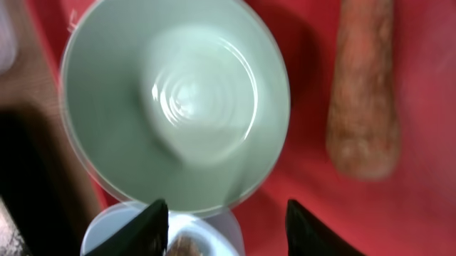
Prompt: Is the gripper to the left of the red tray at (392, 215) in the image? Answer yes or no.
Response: Yes

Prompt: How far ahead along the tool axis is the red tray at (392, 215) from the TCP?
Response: Still 1.7 in.

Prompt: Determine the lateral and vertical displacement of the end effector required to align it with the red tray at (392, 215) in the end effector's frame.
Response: Go 4.4 in to the right and 1.9 in down.

